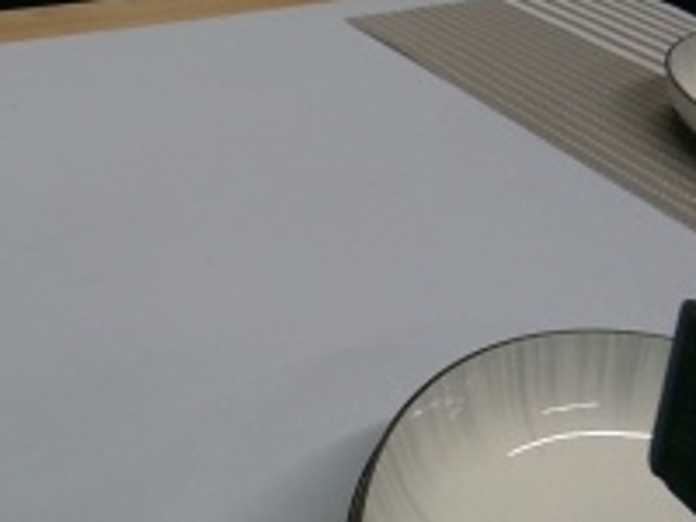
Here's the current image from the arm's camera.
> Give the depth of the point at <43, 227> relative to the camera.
28.4 centimetres.
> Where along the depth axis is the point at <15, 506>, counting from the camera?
18.8 centimetres.
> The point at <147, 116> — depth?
37.1 centimetres.
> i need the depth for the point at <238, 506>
20.6 centimetres.
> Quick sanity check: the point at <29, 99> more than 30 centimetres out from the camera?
Yes.
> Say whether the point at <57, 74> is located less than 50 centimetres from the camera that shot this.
Yes.
